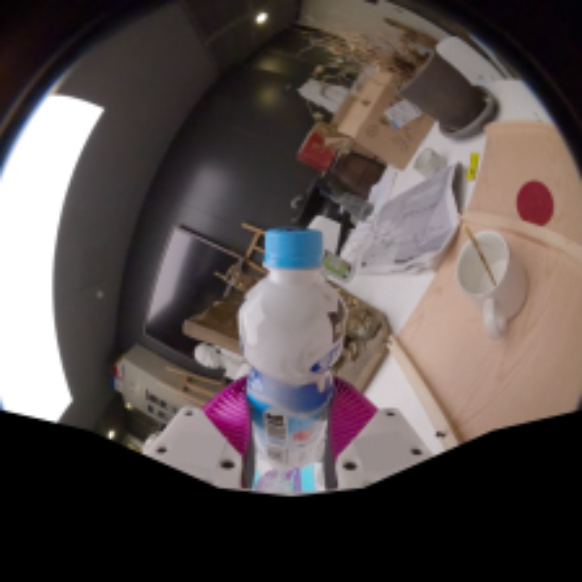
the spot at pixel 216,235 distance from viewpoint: 233.5 cm
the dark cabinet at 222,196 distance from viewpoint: 221.9 cm
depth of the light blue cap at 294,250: 9.7 cm
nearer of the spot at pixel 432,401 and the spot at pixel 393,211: The spot at pixel 432,401
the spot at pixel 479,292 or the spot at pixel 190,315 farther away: The spot at pixel 190,315
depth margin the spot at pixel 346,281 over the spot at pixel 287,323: 64.5 cm
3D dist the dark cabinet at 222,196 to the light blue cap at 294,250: 246.2 cm
